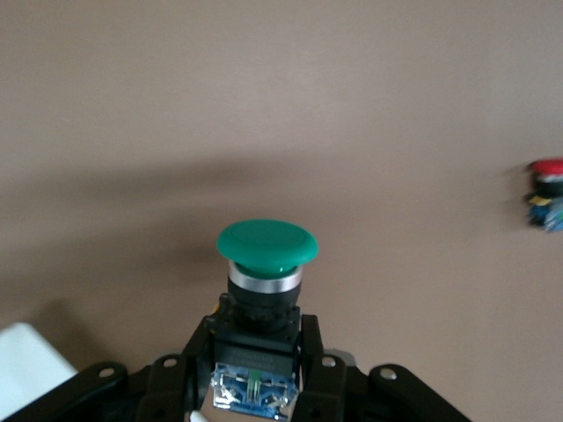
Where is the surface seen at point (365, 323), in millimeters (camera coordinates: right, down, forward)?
(99, 135, 413)

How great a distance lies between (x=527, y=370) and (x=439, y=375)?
0.128 meters

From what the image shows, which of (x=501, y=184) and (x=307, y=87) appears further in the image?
(x=501, y=184)

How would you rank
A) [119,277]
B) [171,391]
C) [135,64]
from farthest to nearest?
1. [119,277]
2. [135,64]
3. [171,391]

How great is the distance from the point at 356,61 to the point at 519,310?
0.374 metres

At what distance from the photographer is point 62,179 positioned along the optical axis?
0.334 metres

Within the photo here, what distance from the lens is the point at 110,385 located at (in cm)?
10.3

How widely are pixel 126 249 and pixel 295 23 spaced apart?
285mm

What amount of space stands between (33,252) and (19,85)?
163 millimetres

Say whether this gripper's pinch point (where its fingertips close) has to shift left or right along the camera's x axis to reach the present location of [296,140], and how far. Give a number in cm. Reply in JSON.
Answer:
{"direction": "right", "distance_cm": 2.3}

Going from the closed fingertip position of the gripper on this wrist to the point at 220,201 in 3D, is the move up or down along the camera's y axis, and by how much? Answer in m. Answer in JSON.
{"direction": "up", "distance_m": 0.071}

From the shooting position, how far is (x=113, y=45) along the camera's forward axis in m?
0.311

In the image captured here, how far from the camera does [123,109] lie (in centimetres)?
32.5

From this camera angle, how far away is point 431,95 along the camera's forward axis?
0.356 metres

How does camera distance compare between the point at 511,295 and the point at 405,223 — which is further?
the point at 511,295

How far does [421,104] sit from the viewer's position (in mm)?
357

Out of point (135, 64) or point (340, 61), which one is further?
point (340, 61)

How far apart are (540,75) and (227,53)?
0.333 meters

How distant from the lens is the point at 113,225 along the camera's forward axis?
0.350 metres

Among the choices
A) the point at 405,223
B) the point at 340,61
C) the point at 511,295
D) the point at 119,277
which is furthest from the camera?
the point at 511,295

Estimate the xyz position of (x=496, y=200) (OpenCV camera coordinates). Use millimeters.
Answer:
(248, -14, 393)

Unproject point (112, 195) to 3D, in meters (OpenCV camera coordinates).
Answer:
(-0.174, -0.017, 0.343)

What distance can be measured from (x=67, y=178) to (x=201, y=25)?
198 millimetres

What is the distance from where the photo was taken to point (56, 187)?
33.5cm

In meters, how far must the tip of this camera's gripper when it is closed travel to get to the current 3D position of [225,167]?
0.219

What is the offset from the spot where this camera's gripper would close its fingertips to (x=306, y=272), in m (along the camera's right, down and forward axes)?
(0.037, 0.009, 0.224)

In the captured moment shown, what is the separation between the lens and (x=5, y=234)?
13.36 inches
